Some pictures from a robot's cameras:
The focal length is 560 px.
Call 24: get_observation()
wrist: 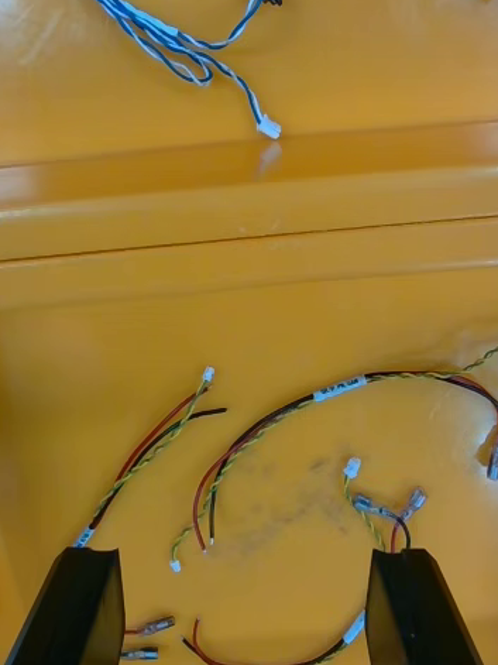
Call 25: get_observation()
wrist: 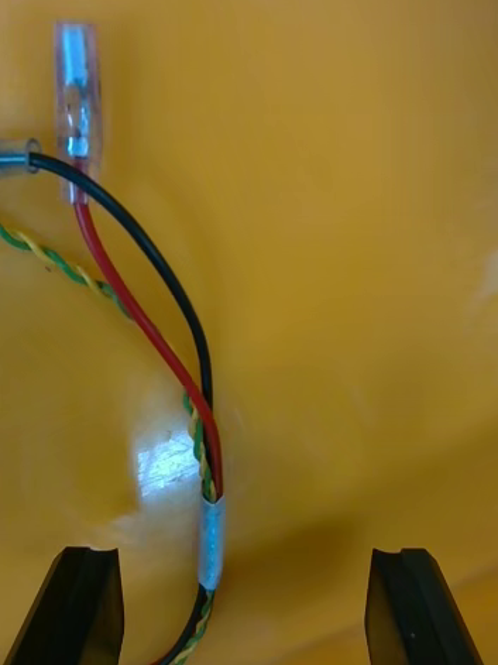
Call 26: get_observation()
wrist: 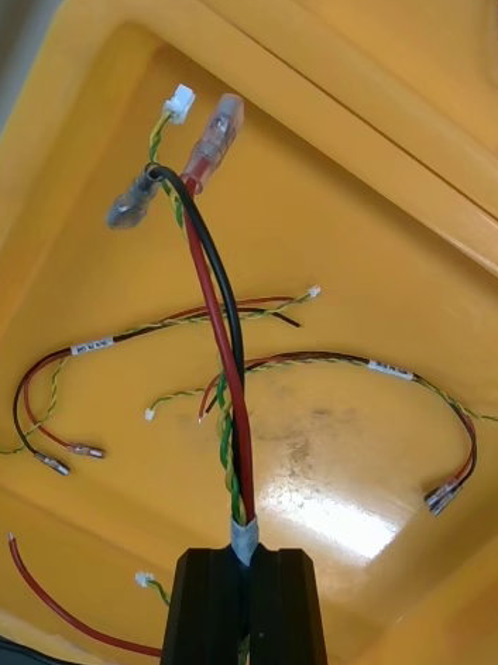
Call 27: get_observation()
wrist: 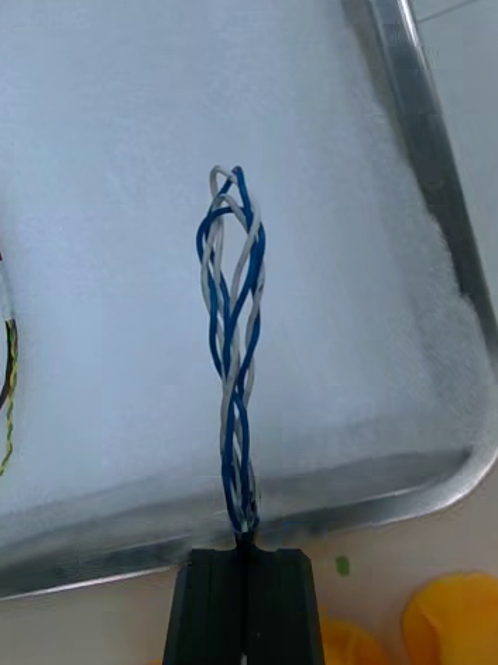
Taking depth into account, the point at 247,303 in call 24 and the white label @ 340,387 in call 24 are 0.056 m apart.
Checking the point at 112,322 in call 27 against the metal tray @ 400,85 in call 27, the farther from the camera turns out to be the point at 112,322 in call 27.
